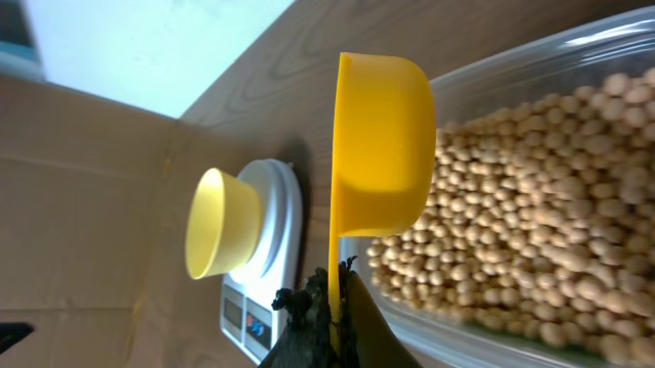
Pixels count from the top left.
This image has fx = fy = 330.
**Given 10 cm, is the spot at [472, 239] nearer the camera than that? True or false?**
False.

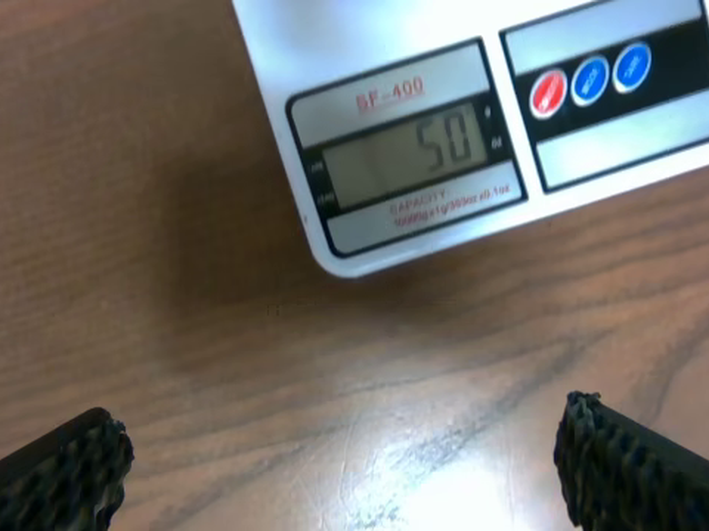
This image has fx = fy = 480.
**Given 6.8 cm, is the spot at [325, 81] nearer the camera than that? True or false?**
False.

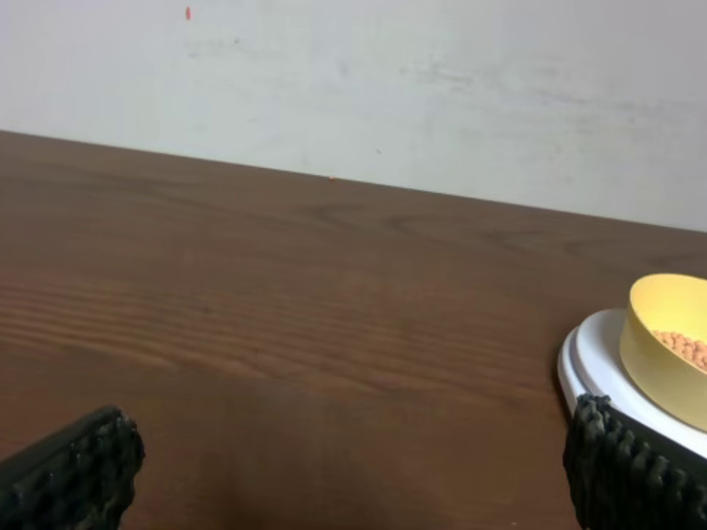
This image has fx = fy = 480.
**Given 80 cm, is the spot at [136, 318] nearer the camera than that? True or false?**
True.

